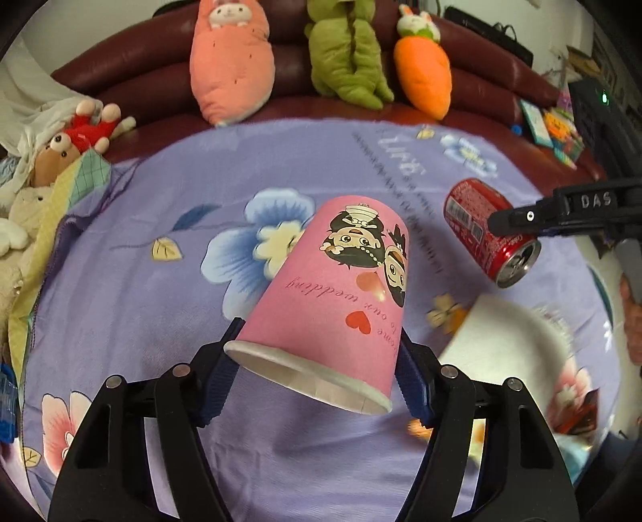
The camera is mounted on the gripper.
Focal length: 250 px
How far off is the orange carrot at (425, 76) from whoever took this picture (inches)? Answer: 23.9
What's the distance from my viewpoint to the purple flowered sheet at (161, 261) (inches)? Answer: 8.9
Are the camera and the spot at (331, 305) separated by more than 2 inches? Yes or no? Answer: yes
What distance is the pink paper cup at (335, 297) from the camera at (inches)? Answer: 3.1
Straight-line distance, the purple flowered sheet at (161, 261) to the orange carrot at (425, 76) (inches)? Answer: 36.2
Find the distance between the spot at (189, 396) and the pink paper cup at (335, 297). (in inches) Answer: 2.2
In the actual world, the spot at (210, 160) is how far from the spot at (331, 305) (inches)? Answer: 13.2
